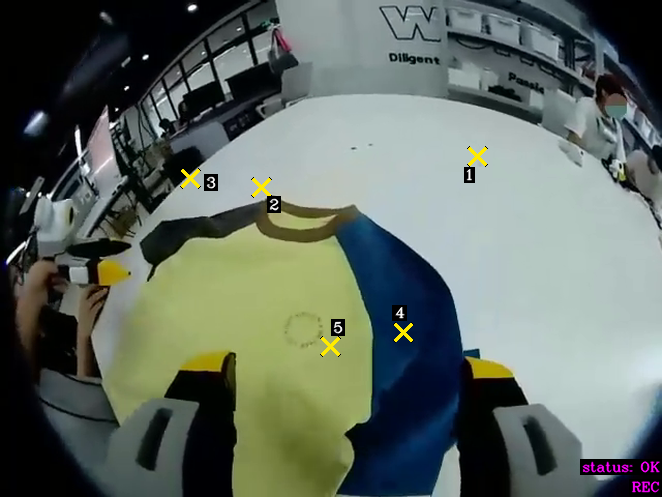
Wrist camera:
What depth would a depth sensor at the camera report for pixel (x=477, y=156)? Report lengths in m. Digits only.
0.316
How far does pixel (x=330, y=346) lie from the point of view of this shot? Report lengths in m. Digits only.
0.158
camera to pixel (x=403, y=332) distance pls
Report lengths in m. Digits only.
0.151
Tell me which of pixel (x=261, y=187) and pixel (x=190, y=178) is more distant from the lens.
pixel (x=190, y=178)
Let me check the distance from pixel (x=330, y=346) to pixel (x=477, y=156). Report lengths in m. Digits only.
0.395
